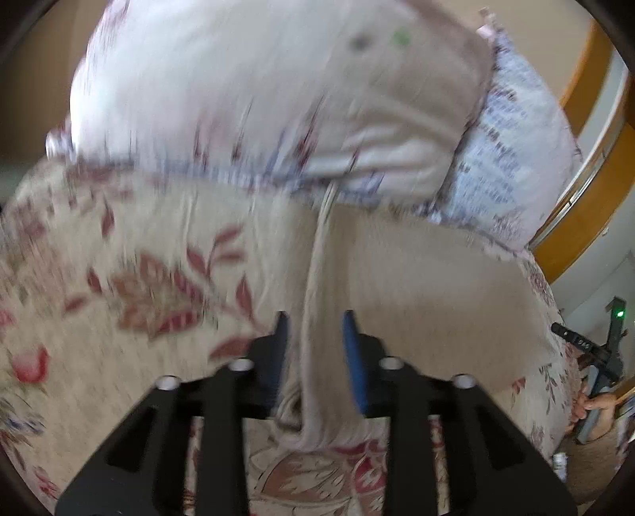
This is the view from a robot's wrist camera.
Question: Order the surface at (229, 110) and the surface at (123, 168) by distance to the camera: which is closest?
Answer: The surface at (229, 110) sits closer.

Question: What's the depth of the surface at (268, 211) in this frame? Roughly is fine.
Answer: Close to 237 mm.

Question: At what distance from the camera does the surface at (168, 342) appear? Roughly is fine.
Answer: Somewhere near 127 mm.

